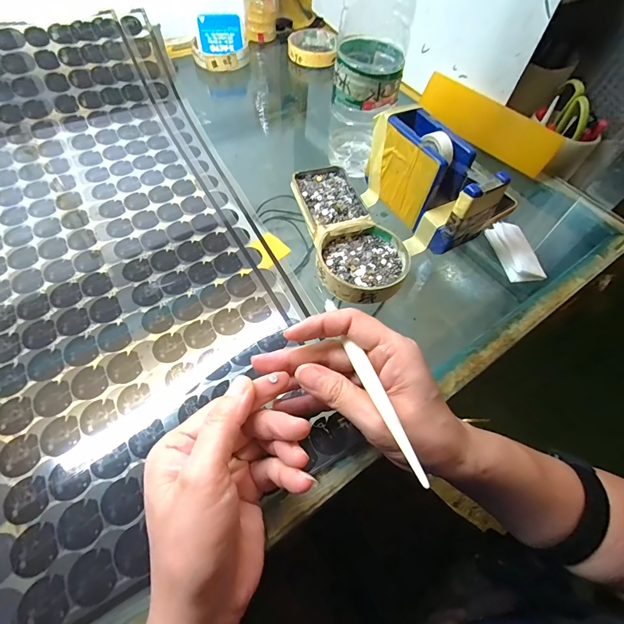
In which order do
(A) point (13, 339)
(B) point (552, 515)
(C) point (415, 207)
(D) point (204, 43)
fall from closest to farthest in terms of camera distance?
(B) point (552, 515), (A) point (13, 339), (C) point (415, 207), (D) point (204, 43)

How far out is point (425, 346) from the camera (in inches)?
19.50

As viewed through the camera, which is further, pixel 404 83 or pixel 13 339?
pixel 404 83

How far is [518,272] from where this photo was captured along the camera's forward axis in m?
0.335

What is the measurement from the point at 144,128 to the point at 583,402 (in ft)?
5.242

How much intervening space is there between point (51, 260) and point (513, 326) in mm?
421

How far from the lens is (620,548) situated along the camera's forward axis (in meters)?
0.241

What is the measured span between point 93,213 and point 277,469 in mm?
314

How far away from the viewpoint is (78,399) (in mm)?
252

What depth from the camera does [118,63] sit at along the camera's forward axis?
44.5cm

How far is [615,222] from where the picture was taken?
1.314 feet

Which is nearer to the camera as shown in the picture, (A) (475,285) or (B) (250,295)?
(B) (250,295)

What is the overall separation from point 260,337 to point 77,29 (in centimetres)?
47.8

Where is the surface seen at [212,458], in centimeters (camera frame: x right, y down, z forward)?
(-4.9, 7.2, 17.2)

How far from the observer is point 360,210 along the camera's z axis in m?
0.365

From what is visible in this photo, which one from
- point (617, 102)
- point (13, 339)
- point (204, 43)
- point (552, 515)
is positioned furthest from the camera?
point (204, 43)

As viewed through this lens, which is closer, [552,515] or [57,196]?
[552,515]

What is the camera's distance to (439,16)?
45.2cm

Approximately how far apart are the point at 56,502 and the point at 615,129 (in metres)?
0.674

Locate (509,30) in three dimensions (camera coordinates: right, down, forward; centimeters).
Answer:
(22.1, -31.6, 39.3)

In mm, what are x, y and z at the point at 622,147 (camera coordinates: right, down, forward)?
(380, -201, 430)

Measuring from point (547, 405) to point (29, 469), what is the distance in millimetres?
1663

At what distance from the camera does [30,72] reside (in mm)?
415
